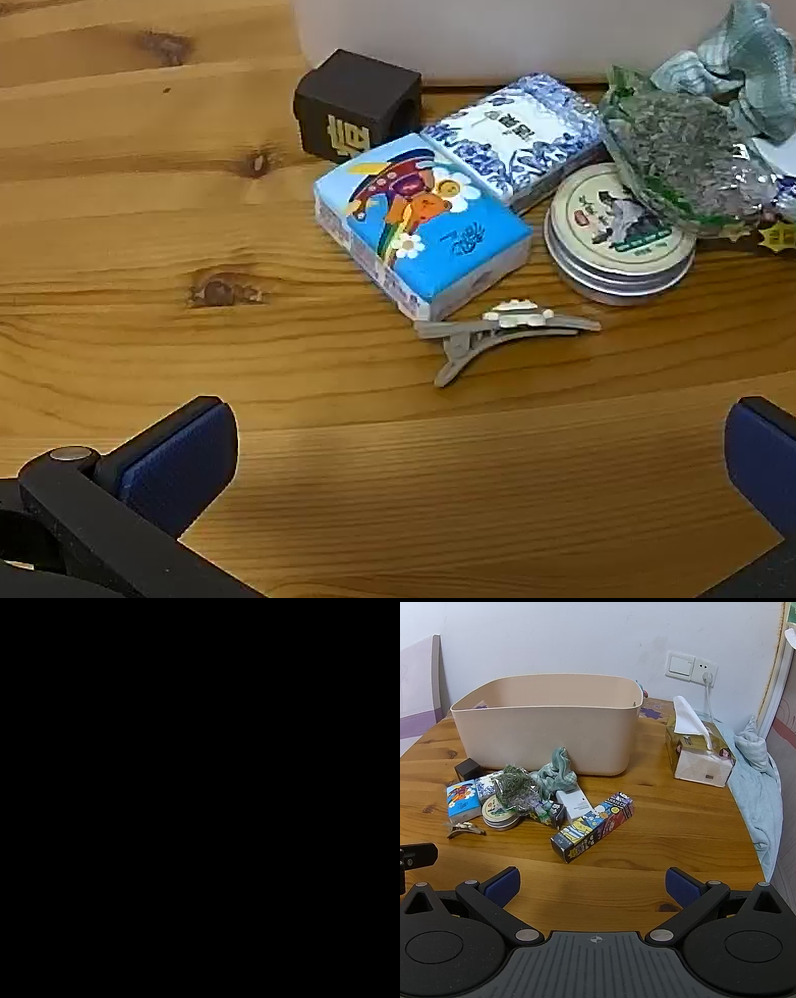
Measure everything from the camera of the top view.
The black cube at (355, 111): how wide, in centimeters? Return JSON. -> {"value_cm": 5}
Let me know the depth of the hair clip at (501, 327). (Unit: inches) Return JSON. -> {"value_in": 9}
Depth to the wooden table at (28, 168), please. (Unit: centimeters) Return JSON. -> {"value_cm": 29}
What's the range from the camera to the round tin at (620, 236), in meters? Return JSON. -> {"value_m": 0.26}
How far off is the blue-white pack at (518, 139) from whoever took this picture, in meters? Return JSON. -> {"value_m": 0.28}
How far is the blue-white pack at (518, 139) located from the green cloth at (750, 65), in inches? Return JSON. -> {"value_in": 4}
